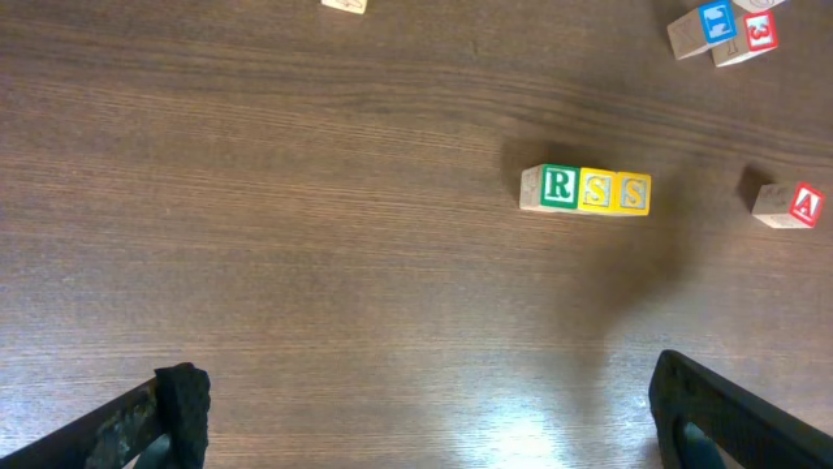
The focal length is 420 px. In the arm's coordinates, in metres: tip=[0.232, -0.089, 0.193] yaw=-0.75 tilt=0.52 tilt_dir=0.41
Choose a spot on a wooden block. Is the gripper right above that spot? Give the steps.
Wooden block: pixel (790, 202)
Going straight down, the gripper lands at: (349, 289)
Error right in the picture ≈ 0.360 m
Error up in the picture ≈ 0.069 m
Picture right, in the arm's axes = (cos(yaw), sin(yaw)) = (cos(-0.75), sin(-0.75)) = (0.732, -0.682)
Picture up, in the arm's axes = (-sin(yaw), cos(yaw)) = (0.682, 0.732)
Move = error right * picture right + error up * picture up = 0.360 * (0.732, -0.682) + 0.069 * (0.682, 0.732) = (0.311, -0.195) m
New position = tip + move = (0.232, -0.089) + (0.311, -0.195) = (0.543, -0.284) m
Length of the move = sqrt(0.311^2 + (-0.195)^2) = 0.367 m
Lined up (within 0.02 m)? 0.367 >= 0.02, so no
